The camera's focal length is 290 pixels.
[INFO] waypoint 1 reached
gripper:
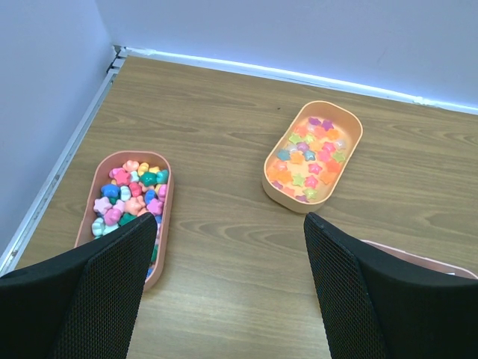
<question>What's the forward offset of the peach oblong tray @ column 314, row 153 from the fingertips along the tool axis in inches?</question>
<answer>10.1 in or so.</answer>
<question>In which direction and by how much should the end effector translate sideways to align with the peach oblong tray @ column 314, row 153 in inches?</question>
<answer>Looks like 4.9 in right.</answer>
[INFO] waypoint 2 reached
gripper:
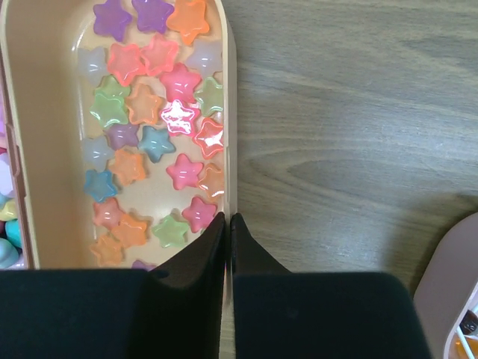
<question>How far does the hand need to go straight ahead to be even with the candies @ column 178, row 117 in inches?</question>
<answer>I'd say 2.1 in.</answer>
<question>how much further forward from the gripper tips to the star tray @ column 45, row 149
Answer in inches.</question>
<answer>Around 1.4 in to go.</answer>
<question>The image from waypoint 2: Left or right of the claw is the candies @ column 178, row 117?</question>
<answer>The candies @ column 178, row 117? left.</answer>
